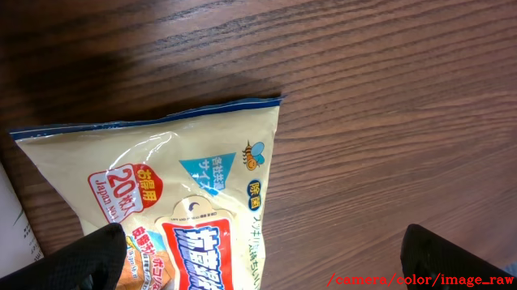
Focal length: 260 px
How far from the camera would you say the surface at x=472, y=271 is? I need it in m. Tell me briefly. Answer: 0.063 metres, roughly.
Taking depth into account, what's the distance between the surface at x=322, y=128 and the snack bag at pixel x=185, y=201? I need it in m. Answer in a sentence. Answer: It comes to 0.115 metres.
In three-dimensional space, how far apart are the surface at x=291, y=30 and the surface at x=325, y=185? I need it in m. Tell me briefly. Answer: Approximately 0.137 metres.
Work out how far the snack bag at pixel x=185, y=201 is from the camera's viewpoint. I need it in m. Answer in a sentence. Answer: The depth is 0.152 metres.
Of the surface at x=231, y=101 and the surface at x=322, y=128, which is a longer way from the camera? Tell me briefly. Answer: Farther: the surface at x=322, y=128
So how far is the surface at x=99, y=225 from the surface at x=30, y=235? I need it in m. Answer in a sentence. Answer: It's about 0.044 metres.
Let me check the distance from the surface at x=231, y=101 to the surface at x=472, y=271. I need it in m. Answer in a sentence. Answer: That's roughly 0.132 metres.
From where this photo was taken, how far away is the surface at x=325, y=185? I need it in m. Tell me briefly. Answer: Approximately 0.236 metres.
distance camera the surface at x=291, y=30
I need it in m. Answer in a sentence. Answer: I'd estimate 0.160 metres.
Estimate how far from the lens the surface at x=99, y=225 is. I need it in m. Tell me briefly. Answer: Close to 0.150 metres.
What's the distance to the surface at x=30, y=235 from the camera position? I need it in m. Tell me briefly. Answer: Around 0.154 metres.
